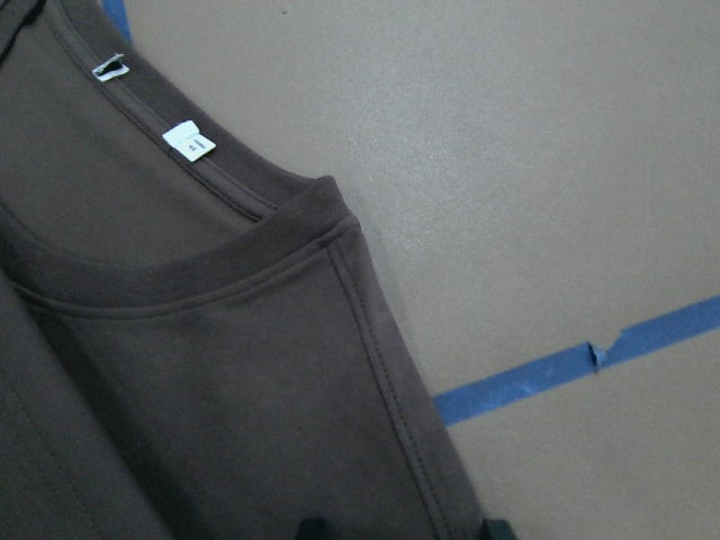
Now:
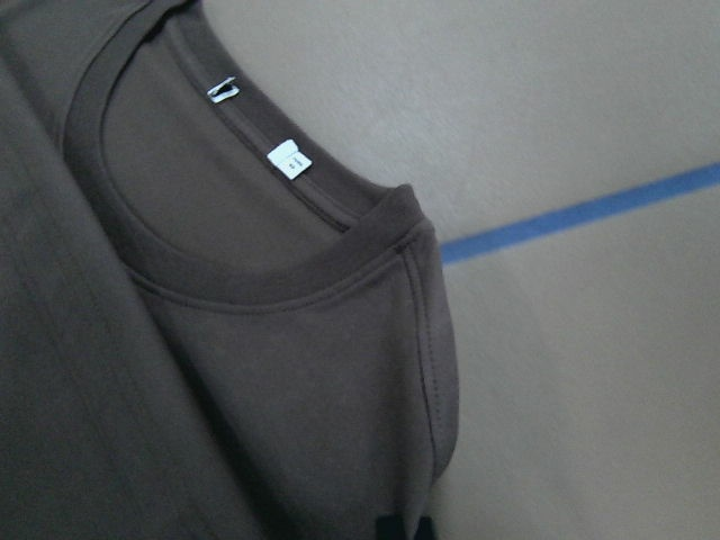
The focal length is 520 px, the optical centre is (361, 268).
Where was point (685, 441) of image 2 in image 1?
out of view
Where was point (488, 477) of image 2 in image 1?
out of view
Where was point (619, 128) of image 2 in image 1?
out of view
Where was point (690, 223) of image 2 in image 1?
out of view
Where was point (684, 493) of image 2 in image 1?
out of view
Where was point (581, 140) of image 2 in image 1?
out of view
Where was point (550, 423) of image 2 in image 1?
out of view
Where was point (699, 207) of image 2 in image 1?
out of view
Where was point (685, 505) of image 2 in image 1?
out of view
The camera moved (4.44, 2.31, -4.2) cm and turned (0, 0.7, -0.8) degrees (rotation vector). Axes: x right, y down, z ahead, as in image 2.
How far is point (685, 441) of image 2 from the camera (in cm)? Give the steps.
Same point in image 1: out of view, so can't triangulate
Depth by eye ≈ 19.0 cm
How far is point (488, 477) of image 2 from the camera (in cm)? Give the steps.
Same point in image 1: out of view, so can't triangulate
Depth by eye ≈ 18.7 cm
